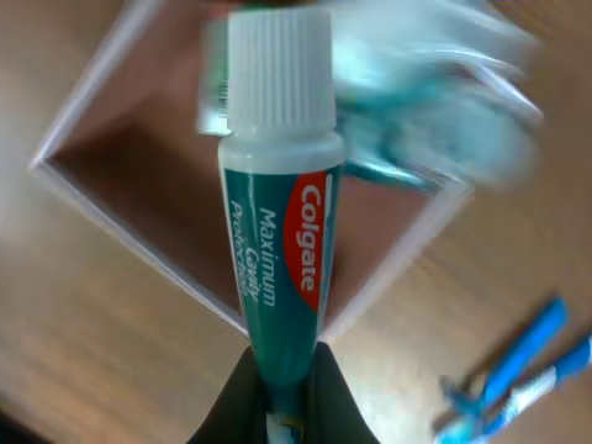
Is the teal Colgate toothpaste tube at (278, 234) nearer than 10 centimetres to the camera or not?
yes

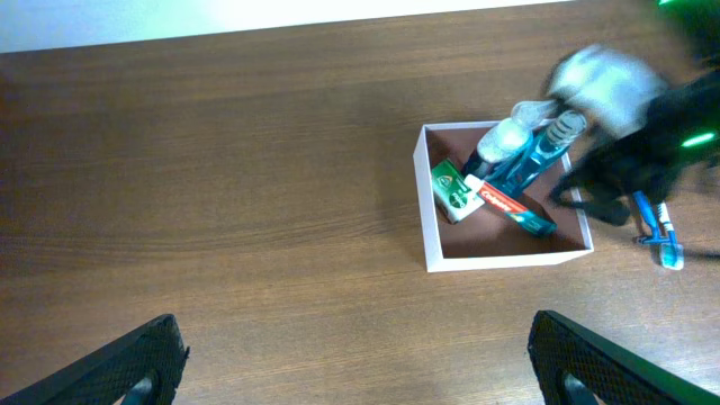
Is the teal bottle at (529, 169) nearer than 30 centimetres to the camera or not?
no

